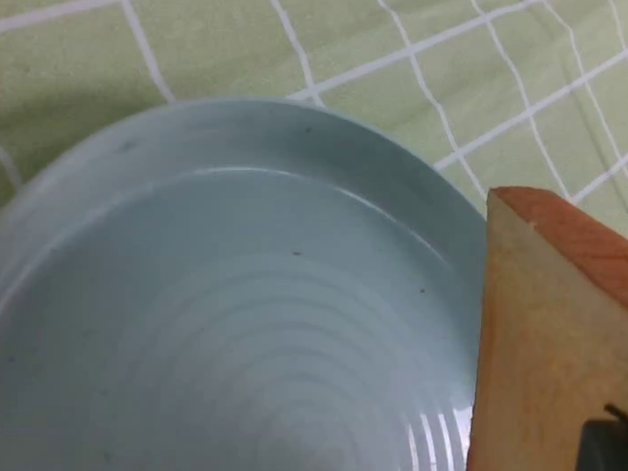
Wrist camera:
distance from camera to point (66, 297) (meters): 0.181
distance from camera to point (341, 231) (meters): 0.232
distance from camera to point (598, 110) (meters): 0.338
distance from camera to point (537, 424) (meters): 0.133
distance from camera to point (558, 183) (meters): 0.305
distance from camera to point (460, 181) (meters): 0.273
